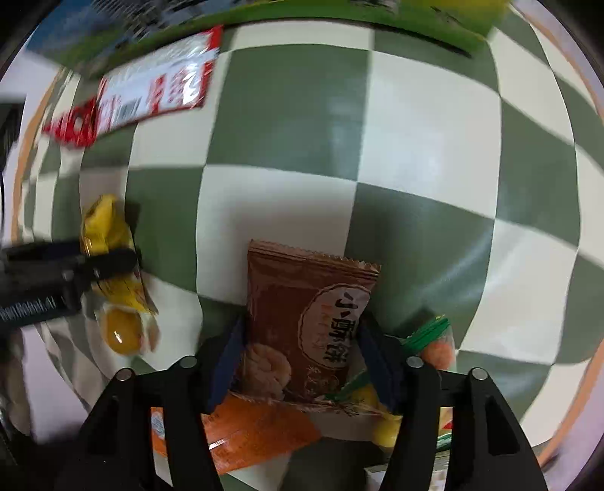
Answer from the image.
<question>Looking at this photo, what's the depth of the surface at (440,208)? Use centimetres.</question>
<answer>Estimated at 9.7 cm.</answer>
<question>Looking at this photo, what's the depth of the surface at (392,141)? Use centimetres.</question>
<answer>Maybe 9.7 cm.</answer>
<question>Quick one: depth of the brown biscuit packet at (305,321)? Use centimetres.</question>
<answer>10.6 cm from the camera.</answer>
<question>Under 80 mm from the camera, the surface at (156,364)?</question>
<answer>no</answer>
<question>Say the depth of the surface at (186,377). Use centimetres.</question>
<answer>Close to 6.4 cm.</answer>
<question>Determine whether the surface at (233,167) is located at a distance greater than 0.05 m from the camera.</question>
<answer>yes</answer>
